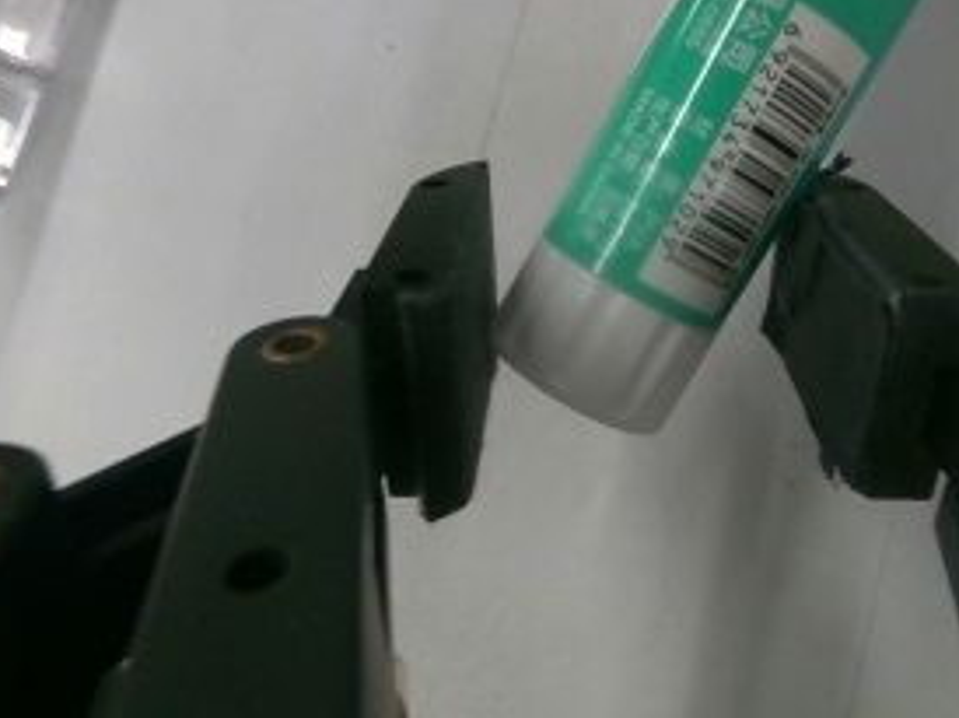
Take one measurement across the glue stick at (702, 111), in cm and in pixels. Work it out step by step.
True span ~ 2.2 cm
Opposite edges: (634, 71), (811, 177)
Apparent span = sqrt((811 - 634)**2 + (177 - 71)**2) = 206 px
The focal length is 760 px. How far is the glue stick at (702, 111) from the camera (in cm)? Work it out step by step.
Depth = focal length * true span / apparent span = 760 * 2.2 / 206 = 8.1 cm
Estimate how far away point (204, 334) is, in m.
0.18
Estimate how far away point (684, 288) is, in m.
0.09
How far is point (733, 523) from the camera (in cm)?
12.6
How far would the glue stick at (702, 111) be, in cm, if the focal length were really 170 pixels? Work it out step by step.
Depth = focal length * true span / apparent span = 170 * 2.2 / 206 = 1.8 cm
